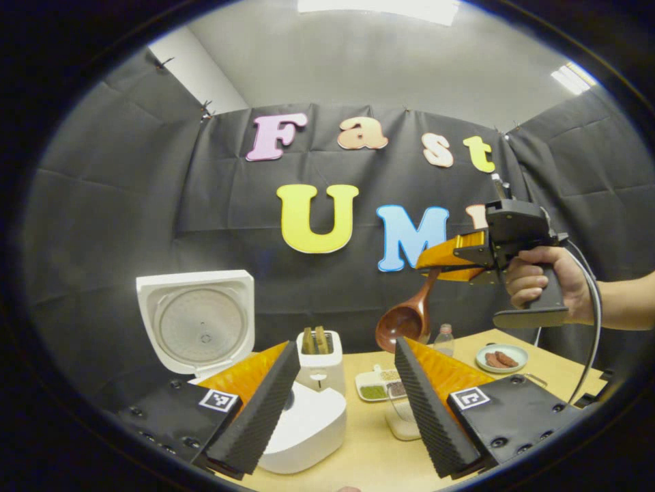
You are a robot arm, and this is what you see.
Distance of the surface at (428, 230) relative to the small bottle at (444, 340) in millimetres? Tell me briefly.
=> It comes to 583 mm.
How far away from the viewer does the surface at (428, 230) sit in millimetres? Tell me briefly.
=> It's roughly 910 mm from the lens.
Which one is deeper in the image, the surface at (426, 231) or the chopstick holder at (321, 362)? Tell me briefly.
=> The farther one is the surface at (426, 231).
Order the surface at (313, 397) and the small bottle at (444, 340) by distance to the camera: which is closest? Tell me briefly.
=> The surface at (313, 397) is the nearer one.
